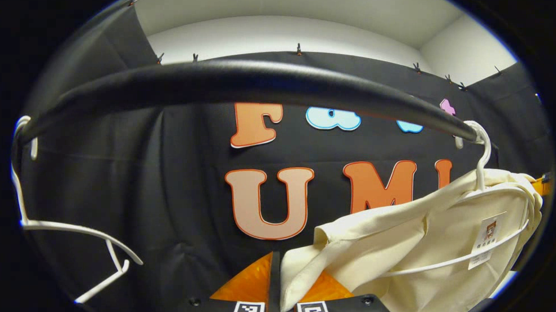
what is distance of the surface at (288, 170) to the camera roughly 64.0cm
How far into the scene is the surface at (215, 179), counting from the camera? roughly 67.5cm
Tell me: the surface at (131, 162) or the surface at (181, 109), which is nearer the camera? the surface at (131, 162)
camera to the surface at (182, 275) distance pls roughly 49.1cm
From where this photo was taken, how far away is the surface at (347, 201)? roughly 59.7cm
